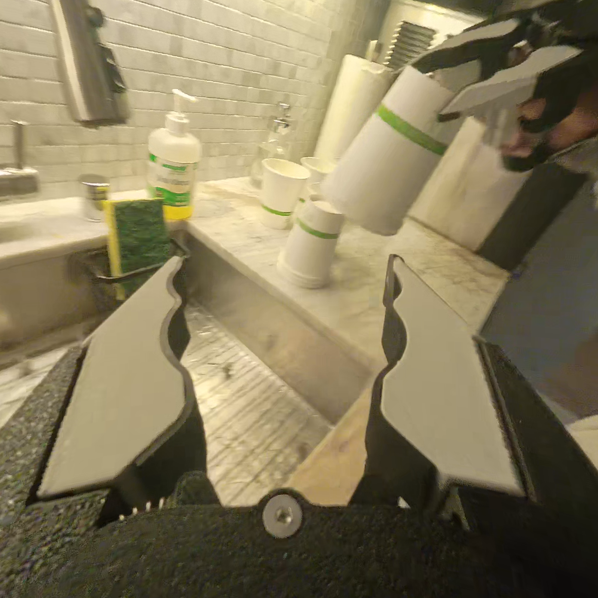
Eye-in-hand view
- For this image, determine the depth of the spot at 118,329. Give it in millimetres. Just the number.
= 93
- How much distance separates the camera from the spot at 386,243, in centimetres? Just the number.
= 78
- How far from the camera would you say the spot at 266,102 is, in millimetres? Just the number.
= 759
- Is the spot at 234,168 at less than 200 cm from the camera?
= yes
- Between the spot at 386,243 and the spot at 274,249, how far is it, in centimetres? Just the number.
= 30
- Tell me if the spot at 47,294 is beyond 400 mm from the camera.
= yes
